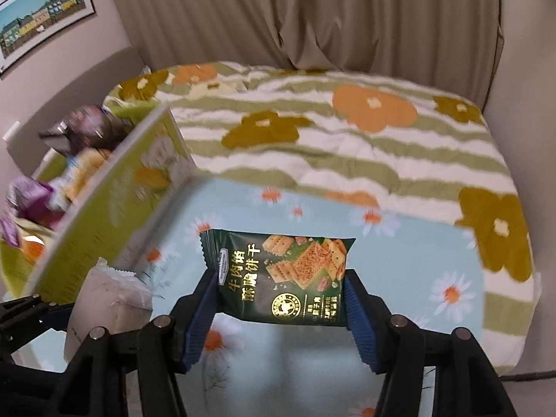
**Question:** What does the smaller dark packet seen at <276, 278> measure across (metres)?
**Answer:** 0.057 m.

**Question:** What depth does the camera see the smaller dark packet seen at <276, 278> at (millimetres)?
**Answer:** 103 mm.

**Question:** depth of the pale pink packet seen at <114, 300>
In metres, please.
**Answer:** 0.094 m.

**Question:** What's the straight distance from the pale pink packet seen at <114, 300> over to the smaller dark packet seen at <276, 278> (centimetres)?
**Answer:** 8.5 cm.

